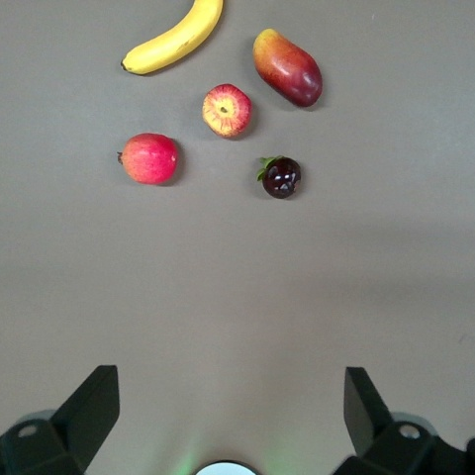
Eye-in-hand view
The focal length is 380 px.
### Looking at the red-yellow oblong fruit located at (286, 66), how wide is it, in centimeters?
about 6.4cm

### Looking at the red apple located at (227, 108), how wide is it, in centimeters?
about 7.0cm

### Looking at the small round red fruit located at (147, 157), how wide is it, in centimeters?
about 8.7cm

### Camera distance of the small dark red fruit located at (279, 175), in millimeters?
about 552mm

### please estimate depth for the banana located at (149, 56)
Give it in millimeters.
about 547mm

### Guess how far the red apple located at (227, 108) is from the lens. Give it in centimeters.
about 52.9cm

